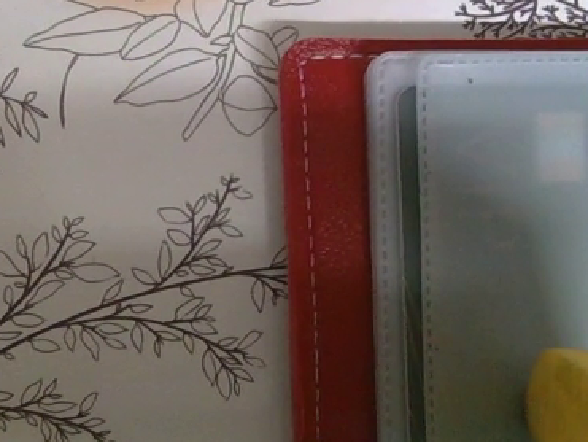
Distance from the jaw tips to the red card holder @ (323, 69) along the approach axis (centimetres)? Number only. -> 2.8
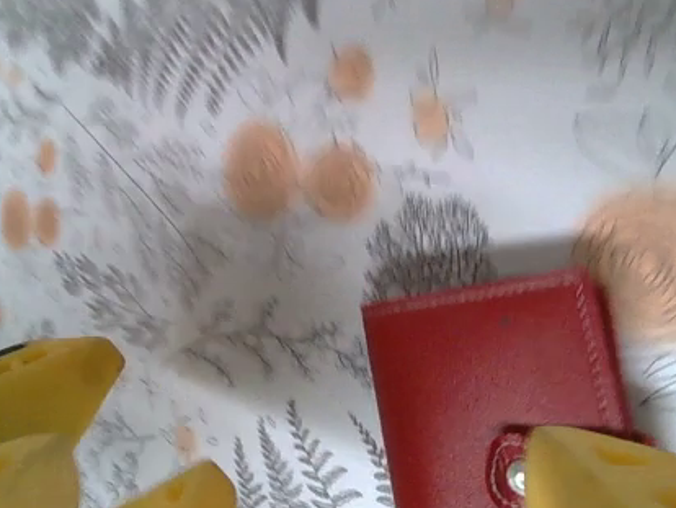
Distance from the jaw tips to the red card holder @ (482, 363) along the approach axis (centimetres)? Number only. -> 7.5
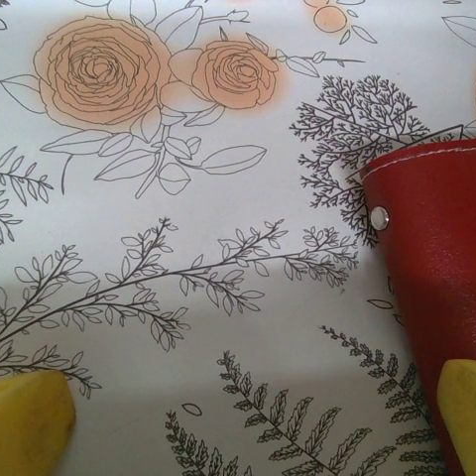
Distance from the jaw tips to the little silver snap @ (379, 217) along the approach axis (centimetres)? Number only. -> 3.1
